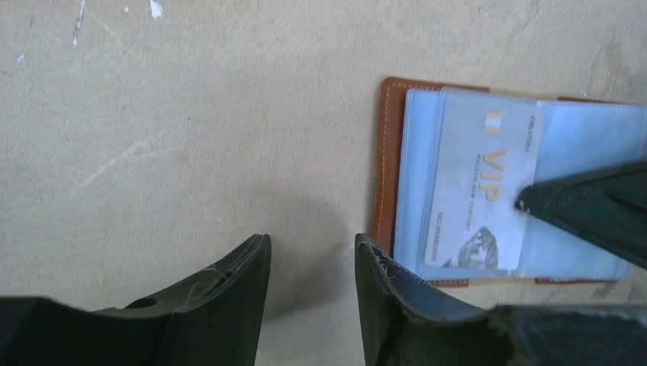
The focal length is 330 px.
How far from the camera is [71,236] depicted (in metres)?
0.135

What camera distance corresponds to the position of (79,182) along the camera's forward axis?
134 mm

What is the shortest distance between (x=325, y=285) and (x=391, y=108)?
3.63 inches

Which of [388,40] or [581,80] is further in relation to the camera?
[581,80]

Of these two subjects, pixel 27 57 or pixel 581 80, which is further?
pixel 581 80

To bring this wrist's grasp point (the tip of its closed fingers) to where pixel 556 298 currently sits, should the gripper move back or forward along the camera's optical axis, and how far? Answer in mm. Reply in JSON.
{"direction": "forward", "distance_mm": 47}

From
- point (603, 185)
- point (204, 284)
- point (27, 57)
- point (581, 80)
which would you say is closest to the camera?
point (204, 284)

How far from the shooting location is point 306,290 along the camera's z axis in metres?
0.160

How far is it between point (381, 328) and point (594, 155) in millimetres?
167

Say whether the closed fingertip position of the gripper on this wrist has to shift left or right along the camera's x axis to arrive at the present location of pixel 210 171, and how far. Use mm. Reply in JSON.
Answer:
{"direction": "left", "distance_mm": 44}

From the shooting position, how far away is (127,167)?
0.449 ft

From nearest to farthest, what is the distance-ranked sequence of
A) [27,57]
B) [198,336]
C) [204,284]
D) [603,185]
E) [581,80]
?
[198,336] < [204,284] < [27,57] < [603,185] < [581,80]

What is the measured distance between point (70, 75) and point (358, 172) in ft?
0.416

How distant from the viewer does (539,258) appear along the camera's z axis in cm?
17.7

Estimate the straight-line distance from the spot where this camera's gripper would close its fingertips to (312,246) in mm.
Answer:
11

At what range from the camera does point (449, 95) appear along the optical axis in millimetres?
158

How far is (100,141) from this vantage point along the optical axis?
13.4cm

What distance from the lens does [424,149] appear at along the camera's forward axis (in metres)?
0.159

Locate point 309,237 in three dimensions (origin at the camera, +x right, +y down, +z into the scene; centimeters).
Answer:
(-0.9, 2.5, 15.8)

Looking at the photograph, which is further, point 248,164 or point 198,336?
point 248,164

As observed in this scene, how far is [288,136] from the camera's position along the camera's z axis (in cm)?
15.1

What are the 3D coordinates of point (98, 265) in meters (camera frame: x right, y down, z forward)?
(-0.098, 0.034, 0.138)

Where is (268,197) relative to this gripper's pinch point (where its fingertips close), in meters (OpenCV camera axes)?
(-0.020, -0.020, 0.003)

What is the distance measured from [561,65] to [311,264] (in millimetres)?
174

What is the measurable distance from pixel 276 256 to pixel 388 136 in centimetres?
7.9

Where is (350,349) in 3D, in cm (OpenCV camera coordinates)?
(1.1, 8.4, 16.9)

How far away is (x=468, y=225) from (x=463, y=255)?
16 mm
